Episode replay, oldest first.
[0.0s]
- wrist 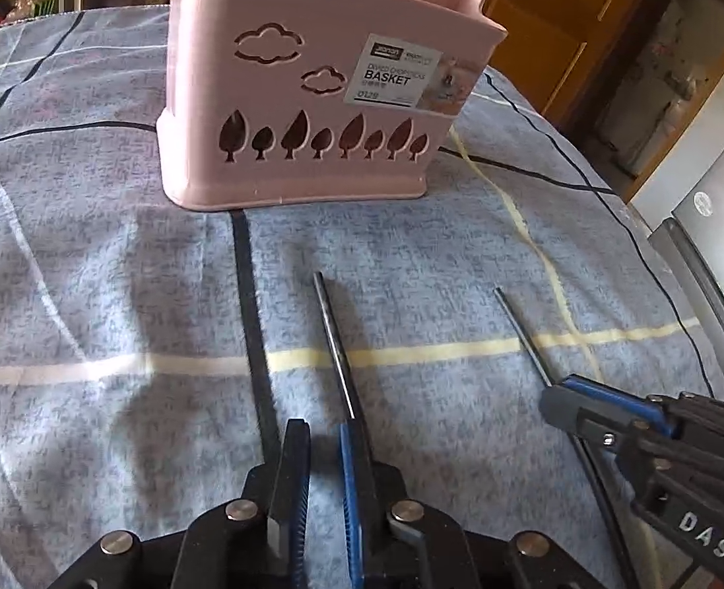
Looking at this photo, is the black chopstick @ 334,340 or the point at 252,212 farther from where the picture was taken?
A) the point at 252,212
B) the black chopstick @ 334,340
A
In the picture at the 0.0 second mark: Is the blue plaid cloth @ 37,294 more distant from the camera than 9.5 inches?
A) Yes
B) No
B
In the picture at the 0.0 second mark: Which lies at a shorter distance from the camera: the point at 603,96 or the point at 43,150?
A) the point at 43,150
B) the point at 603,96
A
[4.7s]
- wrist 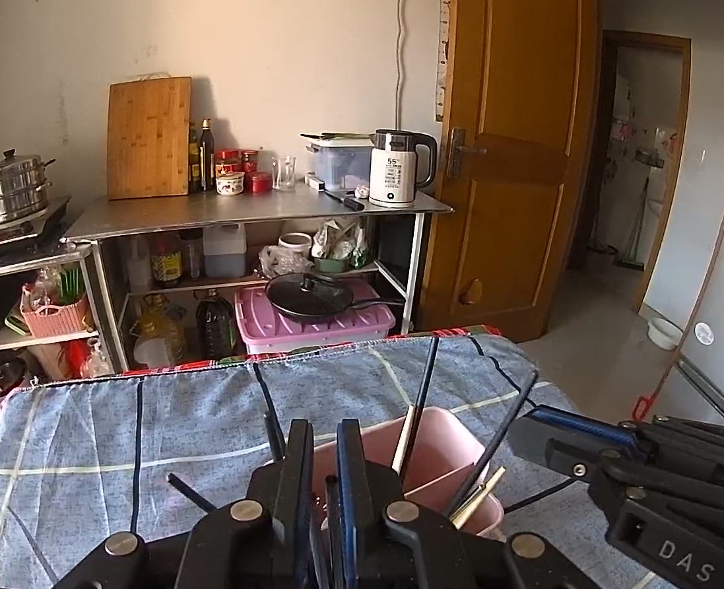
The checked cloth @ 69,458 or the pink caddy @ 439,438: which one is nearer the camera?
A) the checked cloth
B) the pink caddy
B
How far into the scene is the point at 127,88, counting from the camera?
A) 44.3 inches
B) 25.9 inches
A
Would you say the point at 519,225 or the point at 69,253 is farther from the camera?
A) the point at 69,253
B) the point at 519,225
B
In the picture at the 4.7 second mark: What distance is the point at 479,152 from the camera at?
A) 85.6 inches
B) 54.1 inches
B
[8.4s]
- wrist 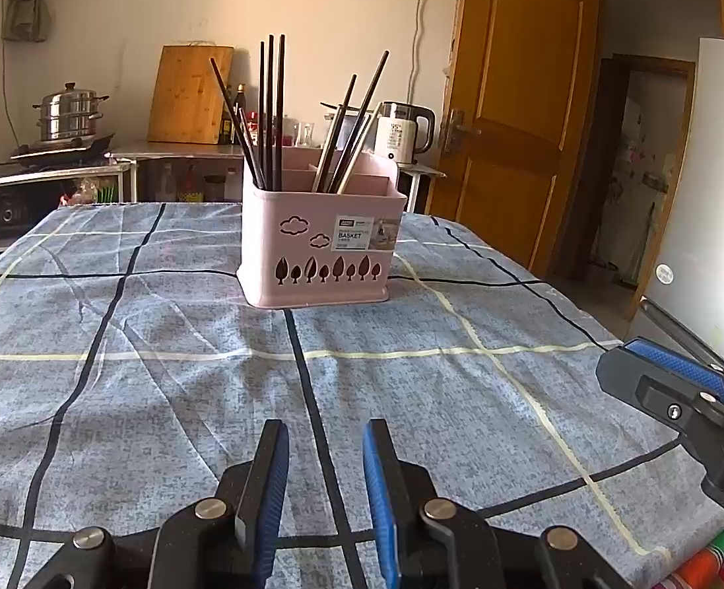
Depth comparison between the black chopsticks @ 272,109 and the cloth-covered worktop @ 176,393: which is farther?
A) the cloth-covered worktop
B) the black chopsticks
B
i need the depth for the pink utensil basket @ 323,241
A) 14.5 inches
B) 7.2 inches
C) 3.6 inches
A
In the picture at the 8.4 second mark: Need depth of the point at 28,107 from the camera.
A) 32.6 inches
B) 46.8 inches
B
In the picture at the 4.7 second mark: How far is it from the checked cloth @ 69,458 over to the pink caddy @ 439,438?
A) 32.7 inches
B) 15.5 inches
B
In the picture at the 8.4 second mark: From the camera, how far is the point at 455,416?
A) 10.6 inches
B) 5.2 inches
A
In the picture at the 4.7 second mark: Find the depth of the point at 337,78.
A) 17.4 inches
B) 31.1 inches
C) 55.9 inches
C
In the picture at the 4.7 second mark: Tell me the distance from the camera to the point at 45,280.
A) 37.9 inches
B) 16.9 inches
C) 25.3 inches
A
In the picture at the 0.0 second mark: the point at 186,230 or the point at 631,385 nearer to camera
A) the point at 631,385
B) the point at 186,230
B
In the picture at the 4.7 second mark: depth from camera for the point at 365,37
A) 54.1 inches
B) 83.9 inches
A
